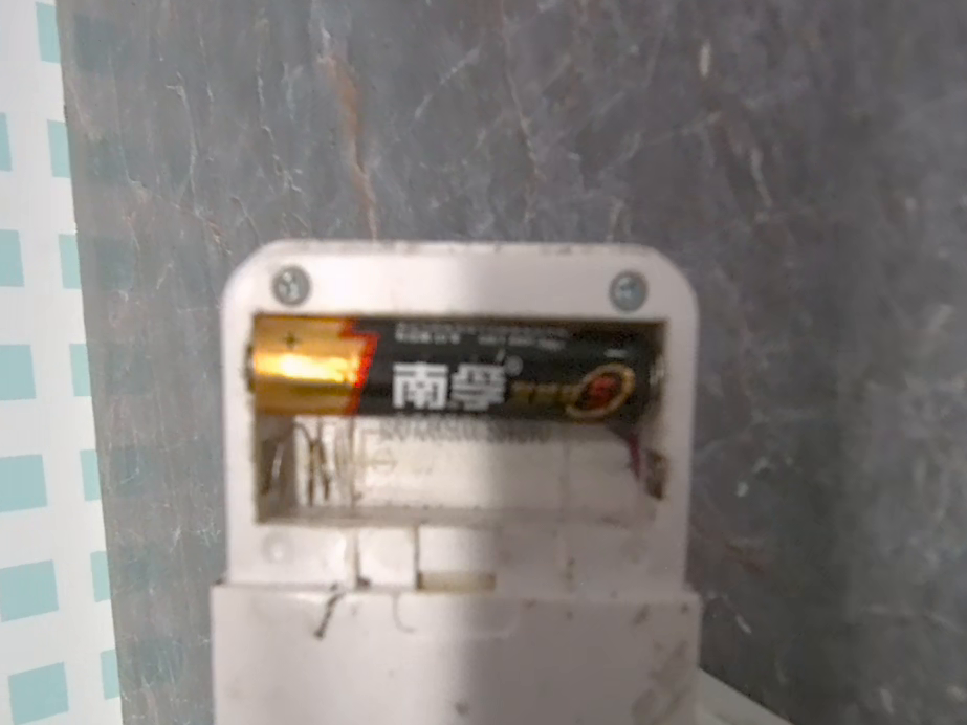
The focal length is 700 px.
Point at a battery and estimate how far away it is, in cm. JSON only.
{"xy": [572, 372], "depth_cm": 7.5}
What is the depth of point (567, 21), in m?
0.123
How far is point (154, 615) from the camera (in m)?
0.348
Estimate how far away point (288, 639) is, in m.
0.077
